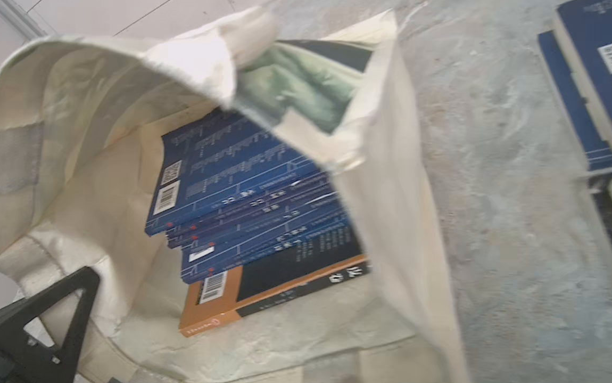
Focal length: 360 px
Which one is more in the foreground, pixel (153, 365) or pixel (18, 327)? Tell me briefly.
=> I'd say pixel (18, 327).
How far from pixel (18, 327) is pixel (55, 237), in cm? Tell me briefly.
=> That's roughly 6.4 centimeters.
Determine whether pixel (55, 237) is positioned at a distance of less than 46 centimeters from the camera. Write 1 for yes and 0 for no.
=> 1
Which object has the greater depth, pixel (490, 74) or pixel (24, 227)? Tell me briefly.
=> I think pixel (490, 74).
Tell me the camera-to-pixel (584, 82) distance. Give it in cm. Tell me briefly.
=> It's roughly 30.3 centimeters from the lens.
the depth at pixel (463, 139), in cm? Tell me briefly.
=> I'd say 34.2 centimeters.
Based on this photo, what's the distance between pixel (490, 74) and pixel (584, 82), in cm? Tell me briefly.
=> About 7.2 centimeters apart.
